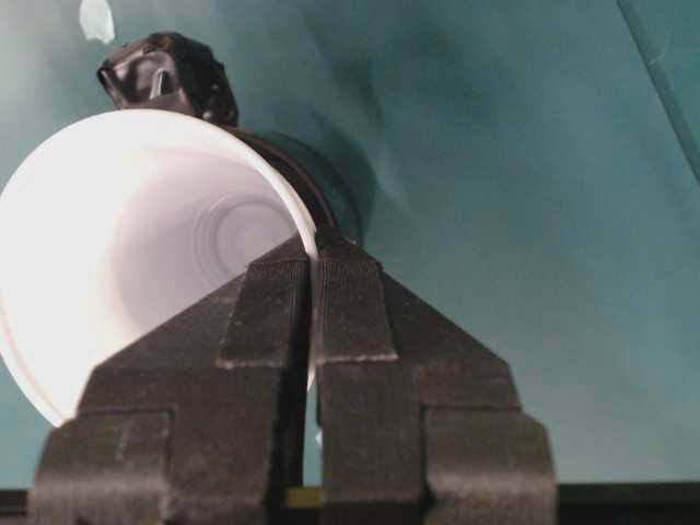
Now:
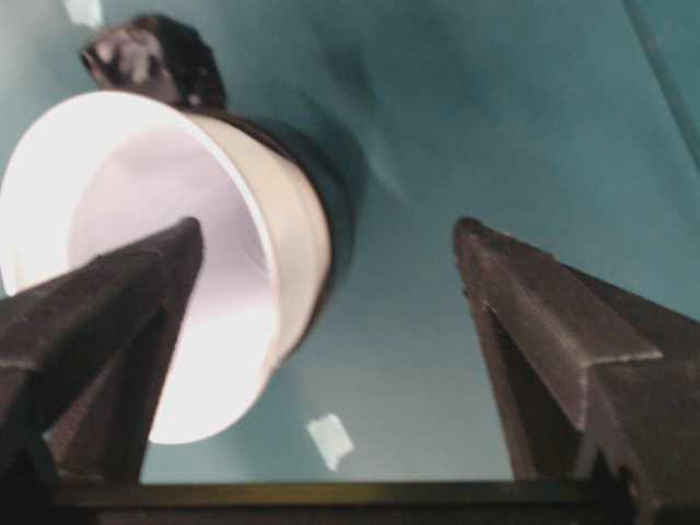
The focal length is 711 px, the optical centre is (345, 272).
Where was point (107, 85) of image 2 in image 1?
[124, 103]
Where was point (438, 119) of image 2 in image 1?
[444, 136]
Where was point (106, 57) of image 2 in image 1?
[123, 75]
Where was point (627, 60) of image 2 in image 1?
[630, 78]
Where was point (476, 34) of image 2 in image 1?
[482, 53]
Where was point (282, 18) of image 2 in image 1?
[292, 36]
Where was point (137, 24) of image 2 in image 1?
[153, 43]
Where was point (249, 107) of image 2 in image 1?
[260, 123]
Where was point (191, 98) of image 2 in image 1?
[205, 115]
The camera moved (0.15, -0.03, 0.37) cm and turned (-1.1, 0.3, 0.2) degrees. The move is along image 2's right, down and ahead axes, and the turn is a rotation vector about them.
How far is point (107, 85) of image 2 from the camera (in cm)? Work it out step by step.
Match in image 1: (124, 103)
Lens distortion: small
Corrected for the turn = (124, 103) rotated by (1.1, -0.3, -0.2) degrees = (118, 89)
Shift in x = 118 - 107 = 11 px
Pixels from centre = 118 - 345 = -227 px
Depth = (focal length × move right - pixels from centre × move ahead) / shift = (711 × 0.15 - (-227) × 0.37) / 11 = (106.65 - (-83.99)) / 11 = 190.64 / 11 = 17.3 cm
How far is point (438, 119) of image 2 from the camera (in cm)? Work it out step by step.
Match in image 1: (444, 136)
Lens distortion: small
Corrected for the turn = (444, 136) rotated by (1.1, -0.3, -0.2) degrees = (440, 122)
Shift in y = 122 - 119 = 3 px, too small to triangulate
Depth ≈ 23.3 cm
